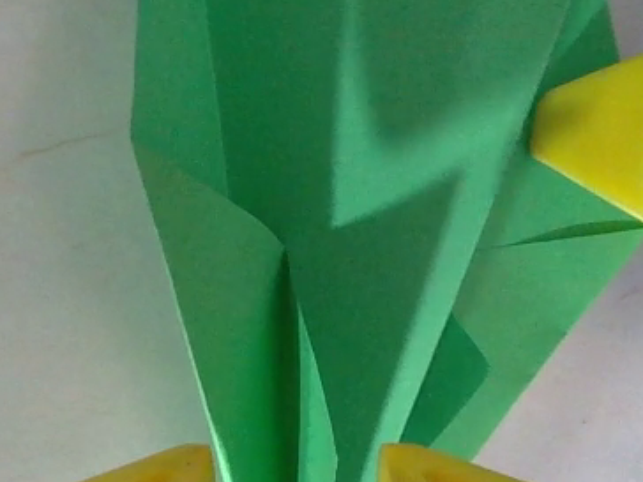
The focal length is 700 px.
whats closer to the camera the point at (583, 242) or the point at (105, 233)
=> the point at (105, 233)
